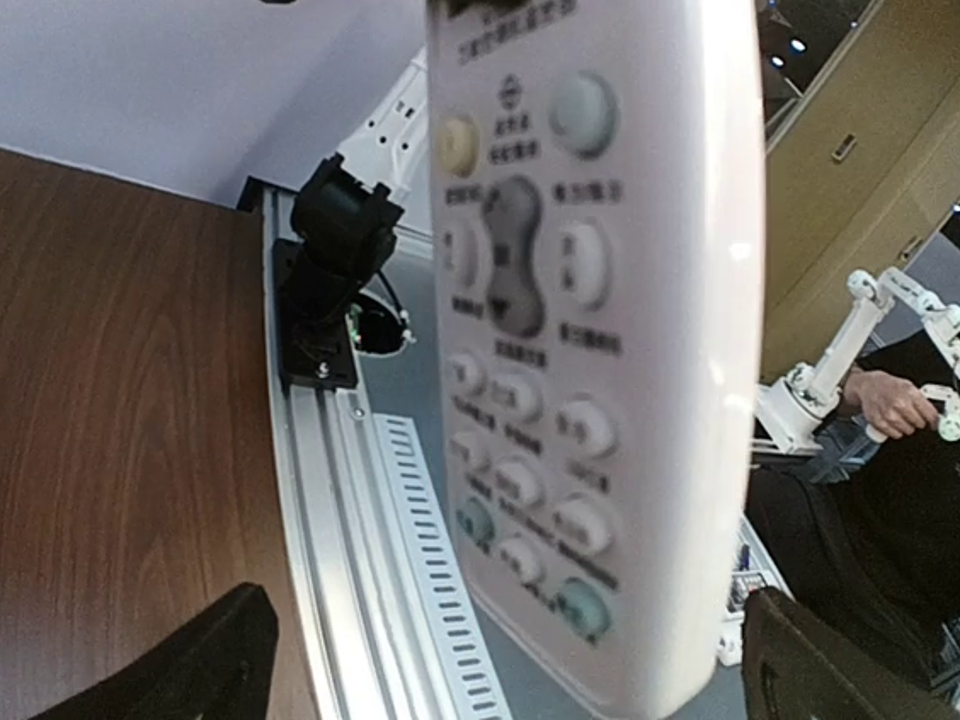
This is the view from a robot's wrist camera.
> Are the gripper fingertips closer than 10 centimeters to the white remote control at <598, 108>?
Yes
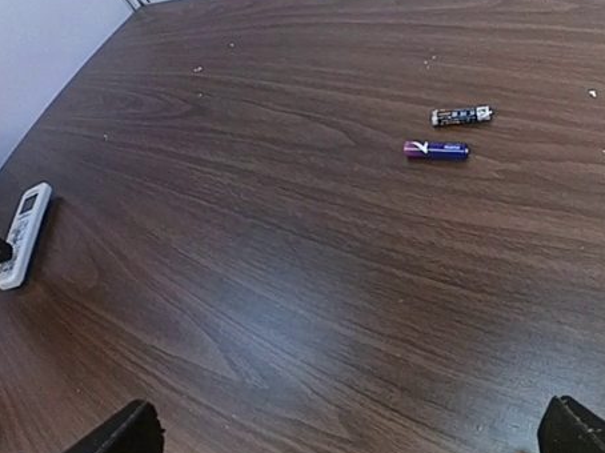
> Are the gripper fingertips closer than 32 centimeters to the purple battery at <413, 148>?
Yes
